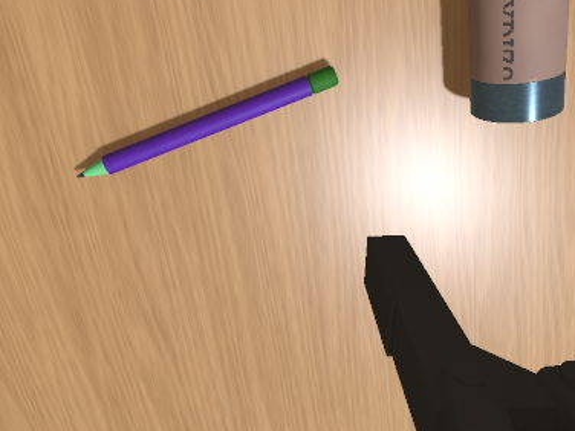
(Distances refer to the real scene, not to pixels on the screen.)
What's the straight distance from pixel <172, 69> over to pixel <162, 113>? 0.018 m
How far back from the lens is the pen at <214, 123>? 0.221 m
Estimate depth: pixel <172, 69>. 0.218 m
What's the camera depth reading for the battery at <519, 23>? 0.193 m
Depth to pixel <337, 375>, please. 0.290 m
